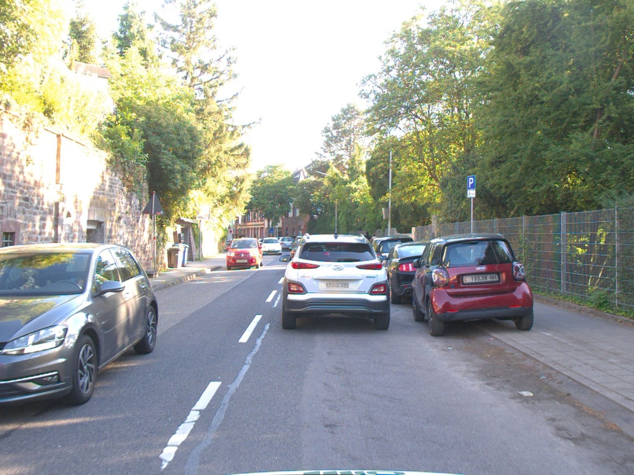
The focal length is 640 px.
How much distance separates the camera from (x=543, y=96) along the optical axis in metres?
14.5

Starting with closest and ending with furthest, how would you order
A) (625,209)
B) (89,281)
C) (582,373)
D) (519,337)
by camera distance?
(89,281)
(582,373)
(519,337)
(625,209)

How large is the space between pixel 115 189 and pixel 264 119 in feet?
108

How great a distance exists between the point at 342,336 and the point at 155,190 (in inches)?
736

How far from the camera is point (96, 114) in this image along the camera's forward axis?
63.3 ft

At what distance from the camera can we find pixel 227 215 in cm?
5463

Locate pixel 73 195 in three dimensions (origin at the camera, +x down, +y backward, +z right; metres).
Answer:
(-1.02, -16.26, -6.17)

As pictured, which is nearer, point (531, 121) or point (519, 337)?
point (519, 337)

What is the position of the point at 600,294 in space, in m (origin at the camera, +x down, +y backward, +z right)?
(1.03, -12.05, 5.35)

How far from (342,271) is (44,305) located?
5.05 meters

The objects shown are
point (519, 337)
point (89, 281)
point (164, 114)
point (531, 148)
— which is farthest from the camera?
point (164, 114)

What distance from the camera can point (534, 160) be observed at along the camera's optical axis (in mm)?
18586

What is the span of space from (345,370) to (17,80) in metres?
9.55

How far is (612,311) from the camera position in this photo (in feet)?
37.7

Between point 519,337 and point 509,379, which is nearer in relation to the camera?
point 509,379

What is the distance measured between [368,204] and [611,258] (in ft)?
138

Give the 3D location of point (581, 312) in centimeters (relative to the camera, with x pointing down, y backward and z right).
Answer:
(136, -1208, 500)

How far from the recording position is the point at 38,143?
13.9 meters

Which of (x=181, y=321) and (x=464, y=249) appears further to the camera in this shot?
(x=181, y=321)

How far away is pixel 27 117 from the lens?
13283mm

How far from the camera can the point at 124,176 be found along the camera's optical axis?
21170mm

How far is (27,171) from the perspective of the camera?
44.7ft

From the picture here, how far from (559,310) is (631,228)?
2.17m
